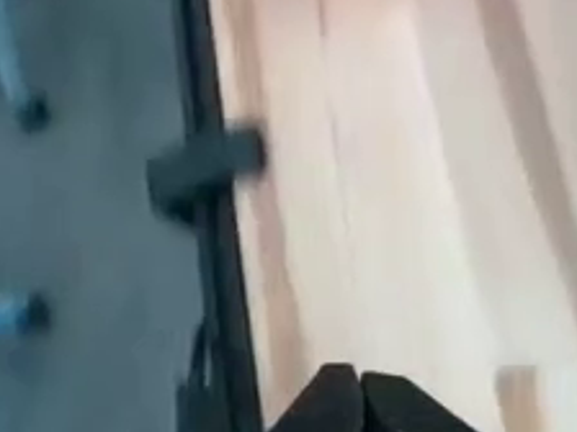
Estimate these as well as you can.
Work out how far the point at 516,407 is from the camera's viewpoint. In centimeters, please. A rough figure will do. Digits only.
31
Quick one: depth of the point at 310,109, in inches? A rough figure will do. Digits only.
15
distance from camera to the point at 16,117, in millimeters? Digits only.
1573
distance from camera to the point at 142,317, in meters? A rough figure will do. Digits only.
1.33
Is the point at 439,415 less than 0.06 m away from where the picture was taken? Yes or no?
No
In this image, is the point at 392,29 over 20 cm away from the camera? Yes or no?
Yes
